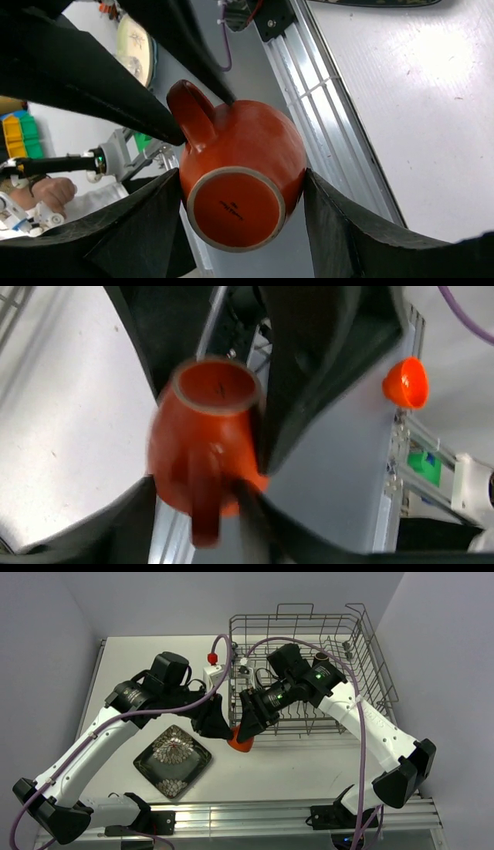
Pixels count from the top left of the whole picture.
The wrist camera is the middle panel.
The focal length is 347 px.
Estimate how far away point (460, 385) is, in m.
1.00
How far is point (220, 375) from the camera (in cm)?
15.1
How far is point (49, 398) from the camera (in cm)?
38.7
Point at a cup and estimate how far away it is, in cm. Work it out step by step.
Position in the image: (203, 441)
Endpoints: (198, 361), (213, 545)
Apparent size = sqrt((213 - 198)^2 + (545 - 361)^2) = 185 px
Actual size: about 7.9 cm
Distance = focal length * actual size / apparent size = 347 * 7.9 / 185 = 14.8 cm
